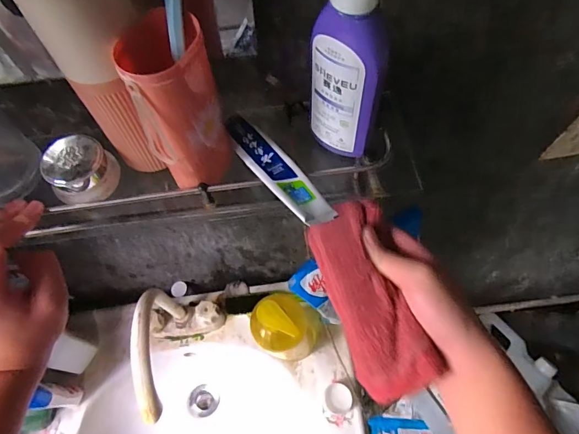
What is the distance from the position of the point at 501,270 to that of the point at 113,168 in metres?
0.938

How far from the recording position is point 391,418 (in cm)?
133.4

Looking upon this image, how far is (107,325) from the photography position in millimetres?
815

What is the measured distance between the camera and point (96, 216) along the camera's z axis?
42.6 cm

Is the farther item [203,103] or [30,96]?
[30,96]

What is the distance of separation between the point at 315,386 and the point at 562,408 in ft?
2.926

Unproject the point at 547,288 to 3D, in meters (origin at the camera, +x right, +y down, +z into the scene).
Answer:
(0.714, 0.197, 1.174)

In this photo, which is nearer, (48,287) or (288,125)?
(48,287)

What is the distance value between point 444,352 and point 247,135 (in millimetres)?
252

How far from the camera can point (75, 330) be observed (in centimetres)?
77.2

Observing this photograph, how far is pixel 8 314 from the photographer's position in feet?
1.073

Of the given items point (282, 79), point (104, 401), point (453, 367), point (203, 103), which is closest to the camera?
point (203, 103)

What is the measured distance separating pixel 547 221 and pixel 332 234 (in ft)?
2.095

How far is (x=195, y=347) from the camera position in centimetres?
79.0

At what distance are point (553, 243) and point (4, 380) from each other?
3.205ft

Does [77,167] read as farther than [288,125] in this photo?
No

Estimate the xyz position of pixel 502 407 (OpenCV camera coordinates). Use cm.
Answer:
(16.3, 14.5, 32.9)

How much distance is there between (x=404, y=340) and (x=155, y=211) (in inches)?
11.69

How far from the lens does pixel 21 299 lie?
33.5 cm

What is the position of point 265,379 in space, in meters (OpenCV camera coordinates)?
(-0.044, 0.291, 0.771)

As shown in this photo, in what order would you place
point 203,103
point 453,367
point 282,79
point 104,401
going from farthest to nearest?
1. point 104,401
2. point 282,79
3. point 453,367
4. point 203,103

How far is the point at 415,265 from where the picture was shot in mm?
362

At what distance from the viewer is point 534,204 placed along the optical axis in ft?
2.405
